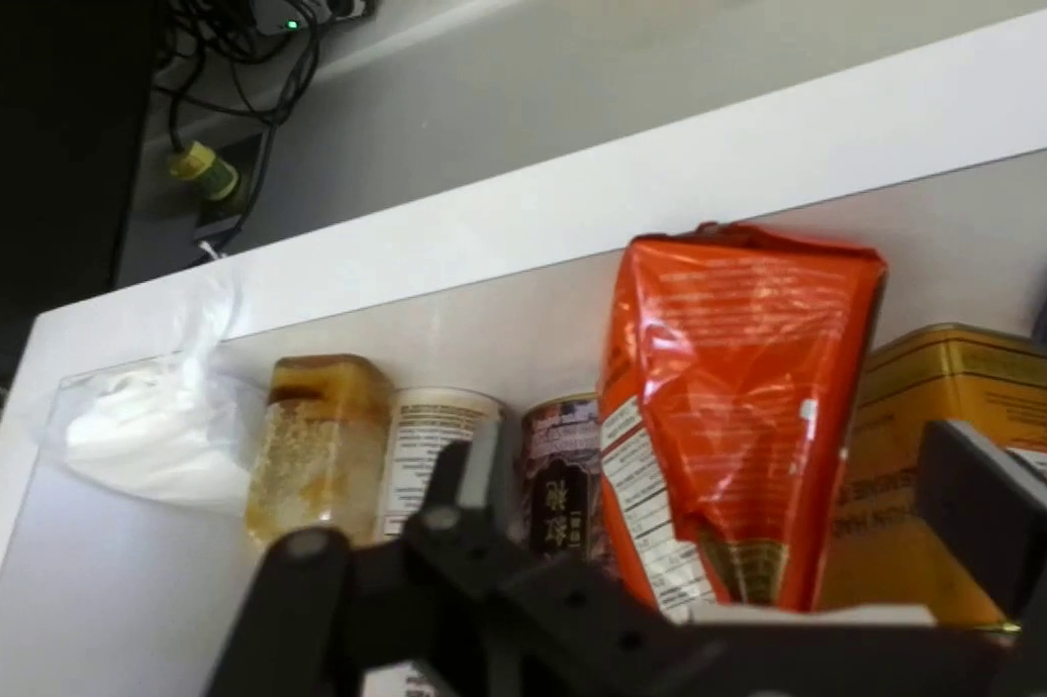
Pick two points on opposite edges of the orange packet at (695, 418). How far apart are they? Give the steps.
Actual span: about 6.6 cm
Edge pixels: (599, 399), (841, 448)
Apparent span = sqrt((841 - 599)^2 + (448 - 399)^2) = 247 px
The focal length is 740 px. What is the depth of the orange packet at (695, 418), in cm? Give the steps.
Distance = focal length * actual span / apparent span = 740 * 6.6 / 247 = 19.8 cm
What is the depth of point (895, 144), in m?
0.183
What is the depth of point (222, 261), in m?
0.301
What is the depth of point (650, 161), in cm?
21.6
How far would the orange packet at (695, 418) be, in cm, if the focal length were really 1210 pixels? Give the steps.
Distance = focal length * actual span / apparent span = 1210 * 6.6 / 247 = 32.3 cm
